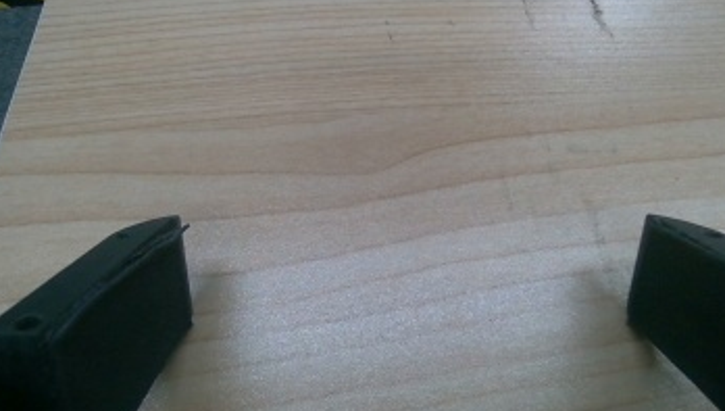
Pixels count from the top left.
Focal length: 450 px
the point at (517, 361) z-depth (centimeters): 9.8
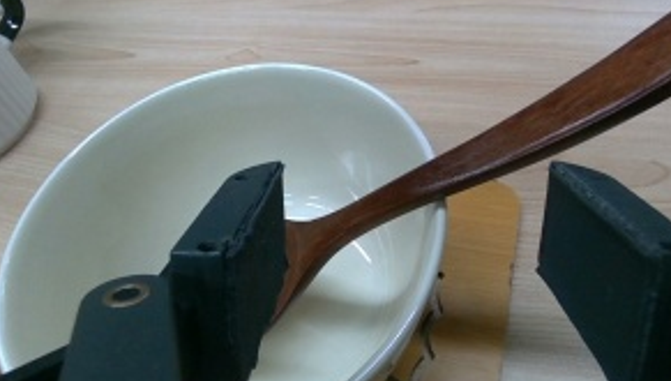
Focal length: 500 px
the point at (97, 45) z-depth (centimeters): 32.8
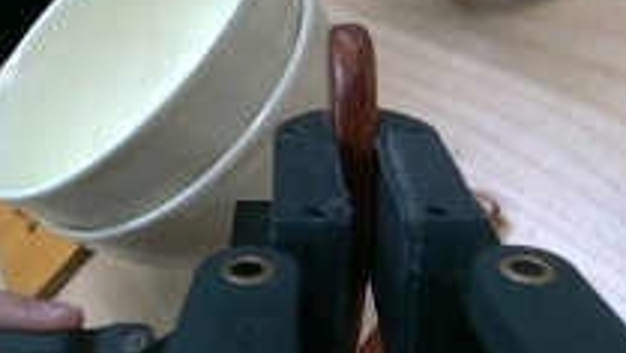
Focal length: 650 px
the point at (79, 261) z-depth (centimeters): 29.3
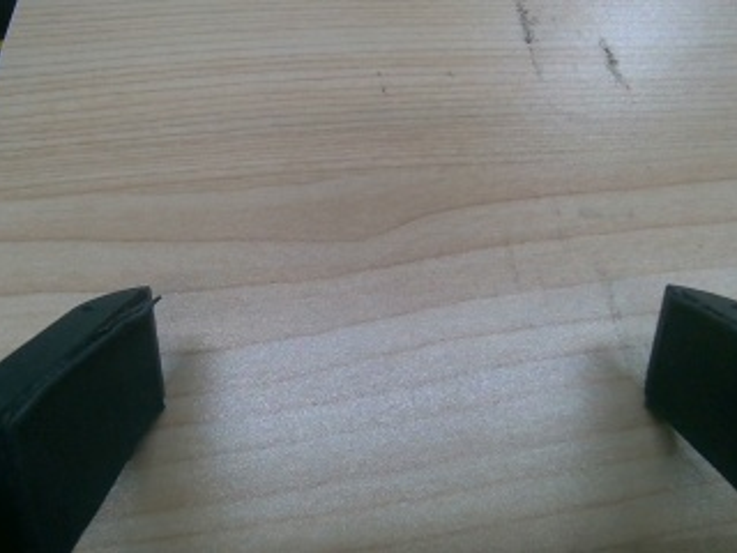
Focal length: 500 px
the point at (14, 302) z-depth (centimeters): 10.9
